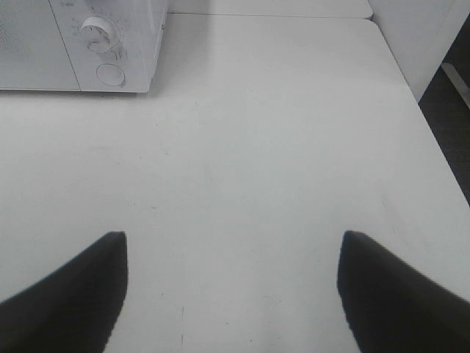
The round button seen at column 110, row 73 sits 49 centimetres from the camera.
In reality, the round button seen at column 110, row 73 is 4 centimetres wide.
